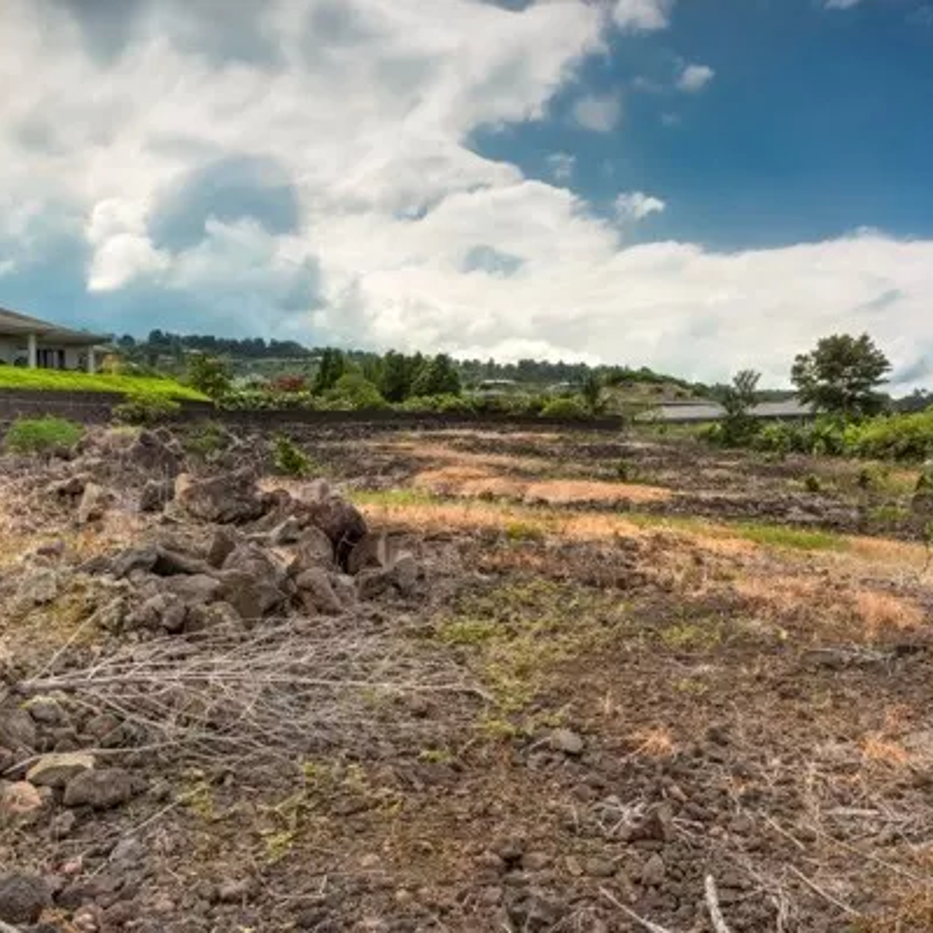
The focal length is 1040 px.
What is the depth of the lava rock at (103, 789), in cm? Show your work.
Endpoints: (63, 788), (145, 788)
Actual span ≈ 31.0 cm
Span in pixels = 145 - 63 = 82 px
Distance from the camera = focal length * actual span / span in pixels = 1040 * 31.0 / 82 = 393.2 cm
